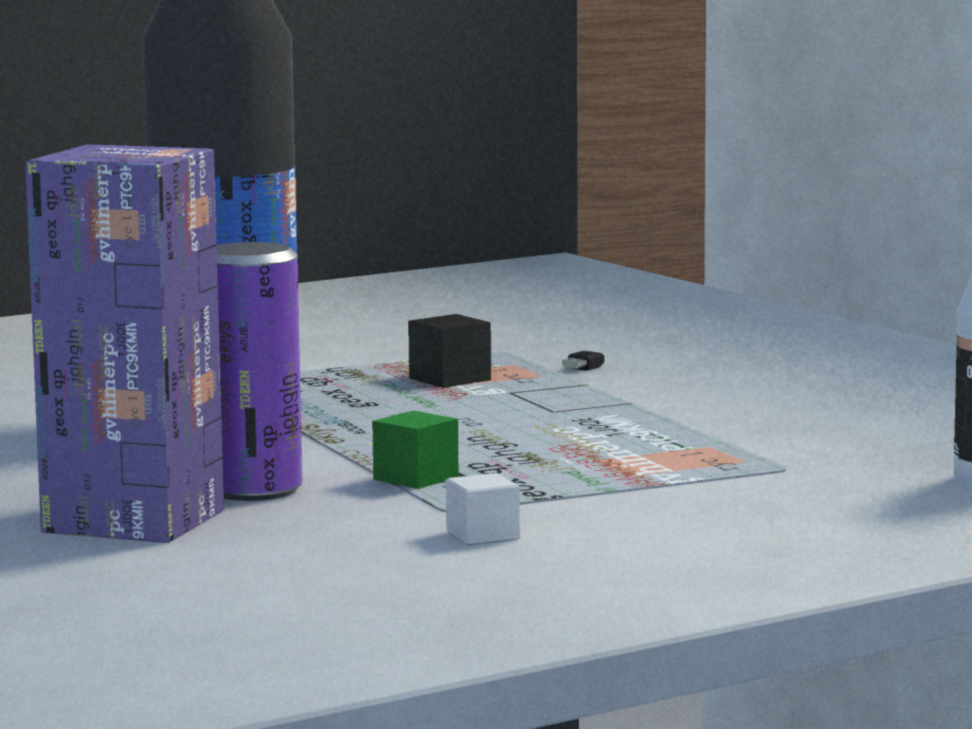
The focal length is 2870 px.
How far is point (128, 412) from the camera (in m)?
1.46
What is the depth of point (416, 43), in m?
2.24
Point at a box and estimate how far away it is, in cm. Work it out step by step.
Position in the image: (125, 341)
Edges: (119, 145), (130, 539)
Span in pixels = √((130 - 119)² + (539 - 145)²) = 394 px
Actual span ≈ 20.3 cm
Distance = focal length × actual span / span in pixels = 2870 × 20.3 / 394 = 147.9 cm
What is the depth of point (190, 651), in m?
1.28
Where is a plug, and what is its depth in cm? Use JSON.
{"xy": [584, 360], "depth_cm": 187.6}
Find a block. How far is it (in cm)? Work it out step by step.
Position in the image: (415, 449)
Edges: (373, 449), (457, 449)
Span in pixels = 457 - 373 = 84 px
Actual span ≈ 4.7 cm
Distance = focal length × actual span / span in pixels = 2870 × 4.7 / 84 = 160.6 cm
